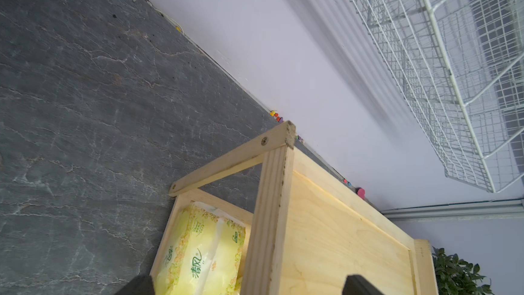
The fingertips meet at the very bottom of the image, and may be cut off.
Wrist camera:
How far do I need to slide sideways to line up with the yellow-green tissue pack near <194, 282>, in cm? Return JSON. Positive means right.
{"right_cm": -5.9}
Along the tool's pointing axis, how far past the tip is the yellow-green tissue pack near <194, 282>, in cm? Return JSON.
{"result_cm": 9.8}
